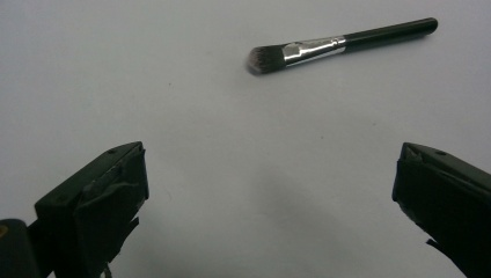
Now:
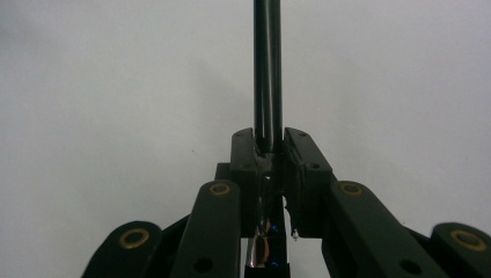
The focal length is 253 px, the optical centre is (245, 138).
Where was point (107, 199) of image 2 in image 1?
[82, 136]
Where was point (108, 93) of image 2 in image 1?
[77, 40]
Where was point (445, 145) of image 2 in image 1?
[401, 57]
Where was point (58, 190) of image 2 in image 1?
[25, 134]
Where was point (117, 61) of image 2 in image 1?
[85, 12]
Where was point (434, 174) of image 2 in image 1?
[395, 81]
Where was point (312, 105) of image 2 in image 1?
[280, 35]
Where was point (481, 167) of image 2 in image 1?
[432, 72]
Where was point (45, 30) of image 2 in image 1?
out of view
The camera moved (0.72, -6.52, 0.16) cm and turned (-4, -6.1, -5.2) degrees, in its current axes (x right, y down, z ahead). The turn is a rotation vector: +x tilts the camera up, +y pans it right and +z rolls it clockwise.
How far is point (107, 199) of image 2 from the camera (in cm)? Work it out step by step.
Match in image 1: (82, 136)
Lens distortion: small
Corrected for the turn = (82, 136) rotated by (4, 6.1, 5.2) degrees = (119, 106)
Shift in y = 106 - 199 = -93 px
Pixels from centre = 106 - 138 = -32 px
Depth = (focal length * move down - pixels from centre * move ahead) / shift = (253 * (-6.52) - (-32) * 0.16) / (-93) = (-1649.56 - (-5.12)) / (-93) = -1644.44 / (-93) = 17.7 cm
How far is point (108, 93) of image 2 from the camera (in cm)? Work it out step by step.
Match in image 1: (77, 40)
Lens distortion: small
Corrected for the turn = (77, 40) rotated by (4, 6.1, 5.2) degrees = (119, 12)
Shift in y = 12 - 93 = -81 px
Pixels from centre = 12 - 138 = -126 px
Depth = (focal length * move down - pixels from centre * move ahead) / shift = (253 * (-6.52) - (-126) * 0.16) / (-81) = (-1649.56 - (-20.16)) / (-81) = -1629.4 / (-81) = 20.1 cm
